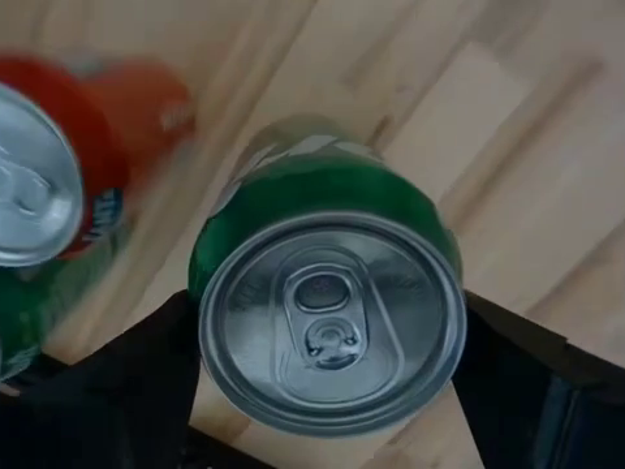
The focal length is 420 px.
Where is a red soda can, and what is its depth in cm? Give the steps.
Location: (33, 141)
Edge pixels: (36, 263), (42, 58)
Apparent size = √((42 - 36)² + (263 - 58)²) = 205 px
True size ≈ 6.0 cm
Depth = focal length × true size / apparent size = 420 × 6.0 / 205 = 12.3 cm
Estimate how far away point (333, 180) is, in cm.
8.7
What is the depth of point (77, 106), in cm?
11.8
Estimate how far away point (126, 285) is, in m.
0.27
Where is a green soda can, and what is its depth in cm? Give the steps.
Location: (326, 291)
Edge pixels: (205, 223), (459, 357)
Apparent size = √((459 - 205)² + (357 - 223)²) = 287 px
True size ≈ 6.1 cm
Depth = focal length × true size / apparent size = 420 × 6.1 / 287 = 8.9 cm
